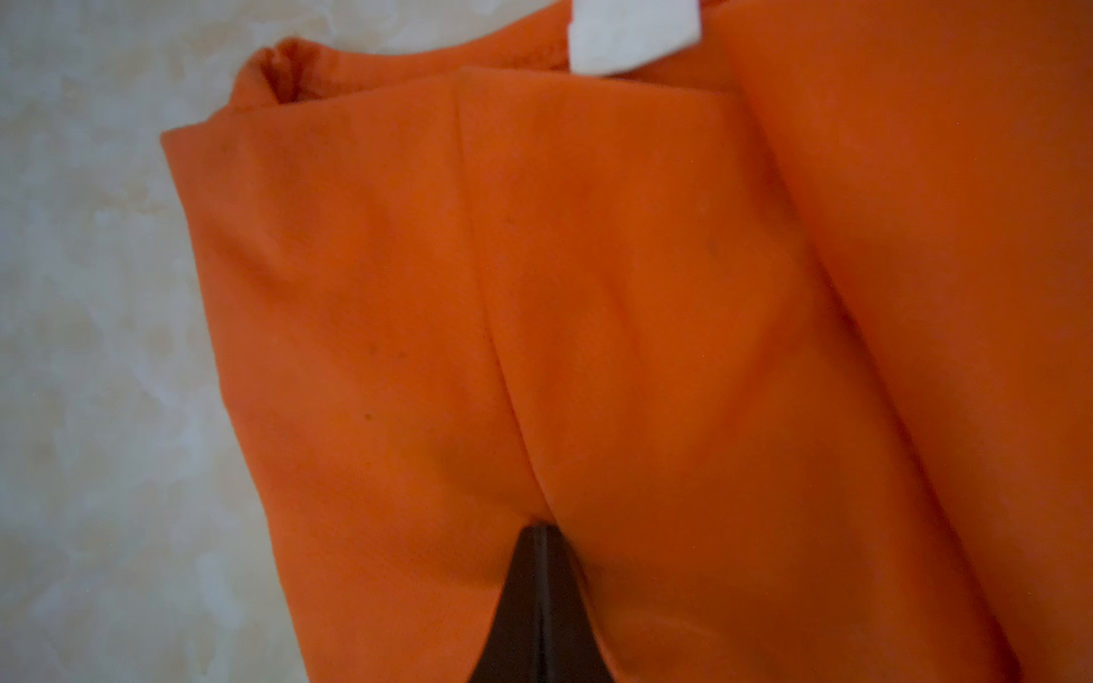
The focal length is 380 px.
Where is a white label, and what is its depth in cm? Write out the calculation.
Position in the image: (632, 35)
Edges: (568, 38), (701, 38)
Apparent span = 701 - 568 = 133 px
True span ≈ 2.8 cm
Depth = focal length × true span / apparent span = 380 × 2.8 / 133 = 8.0 cm
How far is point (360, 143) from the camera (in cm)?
9.8
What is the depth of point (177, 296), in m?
0.122
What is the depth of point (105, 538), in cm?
14.0
